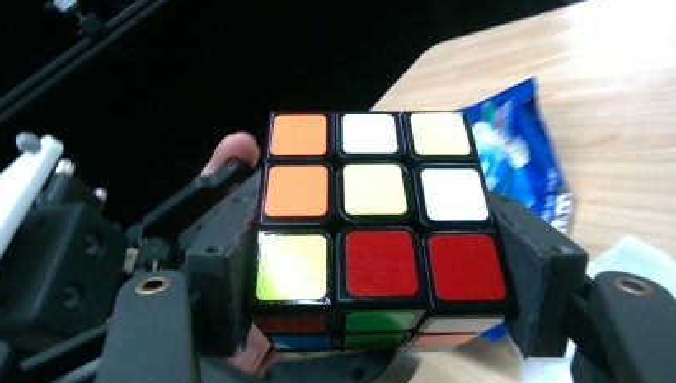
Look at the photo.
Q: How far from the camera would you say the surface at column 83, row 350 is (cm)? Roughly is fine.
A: 7 cm
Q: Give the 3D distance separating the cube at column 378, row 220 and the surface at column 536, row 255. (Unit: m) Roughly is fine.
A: 0.04 m
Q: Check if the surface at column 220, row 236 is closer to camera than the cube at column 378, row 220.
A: yes
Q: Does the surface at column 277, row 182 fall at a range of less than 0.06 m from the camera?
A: no
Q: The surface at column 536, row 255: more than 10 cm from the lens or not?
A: no
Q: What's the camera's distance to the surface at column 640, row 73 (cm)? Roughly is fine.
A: 30 cm
